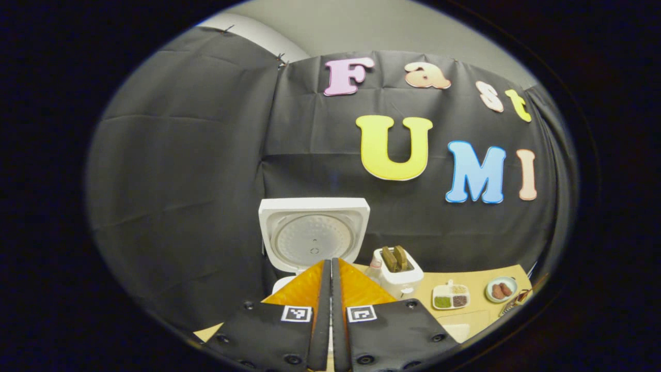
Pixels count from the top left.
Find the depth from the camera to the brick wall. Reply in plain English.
I can't answer that: there isn't a brick wall in the photo.
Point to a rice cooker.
(314,234)
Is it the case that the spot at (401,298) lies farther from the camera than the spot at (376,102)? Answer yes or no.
no
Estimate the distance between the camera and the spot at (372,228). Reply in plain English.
Looking through the camera, the spot at (372,228) is about 77.2 centimetres away.
